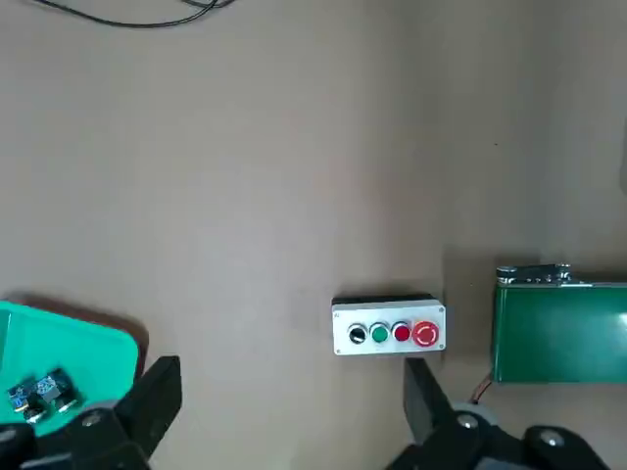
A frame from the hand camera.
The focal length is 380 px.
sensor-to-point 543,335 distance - 572 mm.
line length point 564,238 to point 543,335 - 165 mm.
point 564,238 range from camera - 613 mm.
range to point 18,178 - 627 mm.
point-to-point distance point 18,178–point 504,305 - 807 mm.
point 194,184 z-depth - 620 mm.
